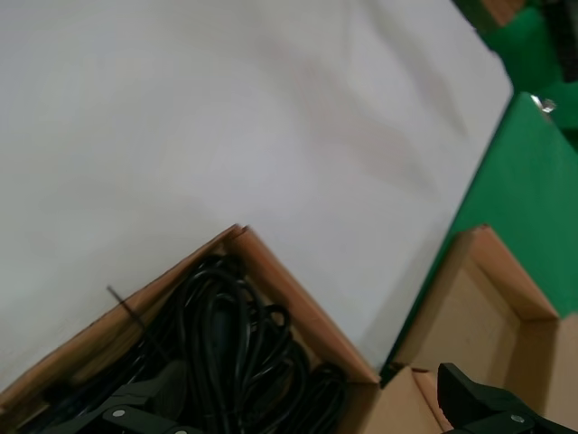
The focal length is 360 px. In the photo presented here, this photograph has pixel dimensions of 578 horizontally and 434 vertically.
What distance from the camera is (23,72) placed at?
0.908 ft

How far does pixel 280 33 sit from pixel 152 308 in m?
0.363

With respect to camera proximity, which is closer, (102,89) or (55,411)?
(55,411)

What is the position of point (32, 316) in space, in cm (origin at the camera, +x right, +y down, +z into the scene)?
(-17.4, 6.5, 23.6)

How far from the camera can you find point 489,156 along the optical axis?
2.068 feet

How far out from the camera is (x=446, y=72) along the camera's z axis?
0.648m

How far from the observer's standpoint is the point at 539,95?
119.9 centimetres

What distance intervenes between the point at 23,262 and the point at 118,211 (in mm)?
73

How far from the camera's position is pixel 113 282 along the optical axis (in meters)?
0.267

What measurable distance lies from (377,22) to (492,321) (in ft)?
1.630

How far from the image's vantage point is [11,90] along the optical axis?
26.8cm

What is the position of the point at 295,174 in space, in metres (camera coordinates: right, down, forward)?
(0.005, -0.050, 0.391)

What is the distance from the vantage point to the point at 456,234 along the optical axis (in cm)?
50.9

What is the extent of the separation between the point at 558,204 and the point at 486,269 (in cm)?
34.1

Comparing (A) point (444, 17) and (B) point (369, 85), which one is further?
(A) point (444, 17)

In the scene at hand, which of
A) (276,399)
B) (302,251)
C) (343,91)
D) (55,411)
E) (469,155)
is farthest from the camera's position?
(469,155)

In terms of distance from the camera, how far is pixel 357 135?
18.29 inches
